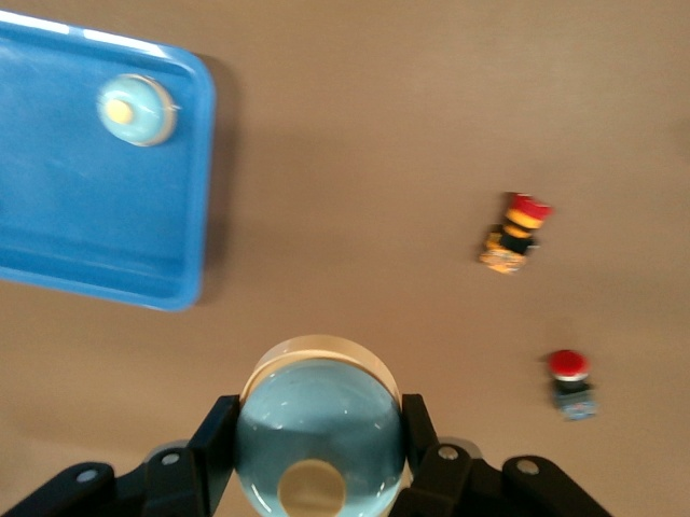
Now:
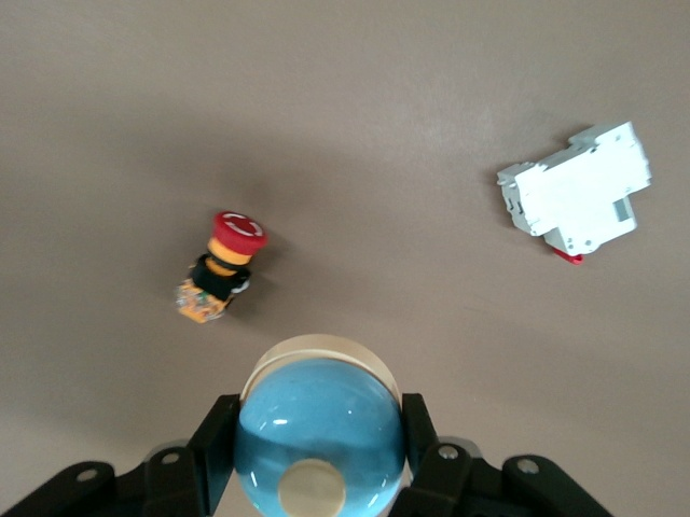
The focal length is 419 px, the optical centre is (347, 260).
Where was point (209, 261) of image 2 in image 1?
[509, 228]
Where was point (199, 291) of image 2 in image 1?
[504, 250]
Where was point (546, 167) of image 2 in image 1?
out of view
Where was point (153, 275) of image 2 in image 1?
[454, 247]
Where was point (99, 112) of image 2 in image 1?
[418, 139]
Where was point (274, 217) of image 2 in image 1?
[543, 190]
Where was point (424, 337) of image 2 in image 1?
[654, 258]
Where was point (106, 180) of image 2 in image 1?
[421, 186]
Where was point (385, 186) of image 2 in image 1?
[625, 155]
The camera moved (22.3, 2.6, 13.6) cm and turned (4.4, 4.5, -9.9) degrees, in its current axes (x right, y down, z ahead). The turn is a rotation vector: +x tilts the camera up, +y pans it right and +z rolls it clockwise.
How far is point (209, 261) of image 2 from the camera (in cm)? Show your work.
Match in image 1: (509, 228)
Lens distortion: small
Corrected for the turn = (509, 228) rotated by (-4.4, -4.5, 9.9) degrees = (473, 285)
Shift in x = 473 − 209 = 264 px
Pixels from centre = 473 − 347 = 126 px
Depth = (focal length × move right − pixels from centre × move ahead) / shift = (419 × 22.3 − 126 × 13.6) / 264 = (9343.7 − 1713.6) / 264 = 7630.1 / 264 = 28.9 cm
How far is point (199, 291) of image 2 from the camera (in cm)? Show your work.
Match in image 1: (504, 250)
Lens distortion: small
Corrected for the turn = (504, 250) rotated by (-4.4, -4.5, 9.9) degrees = (465, 306)
Shift in x = 465 − 199 = 266 px
Pixels from centre = 465 − 347 = 118 px
Depth = (focal length × move right − pixels from centre × move ahead) / shift = (419 × 22.3 − 118 × 13.6) / 266 = (9343.7 − 1604.8) / 266 = 7738.9 / 266 = 29.1 cm
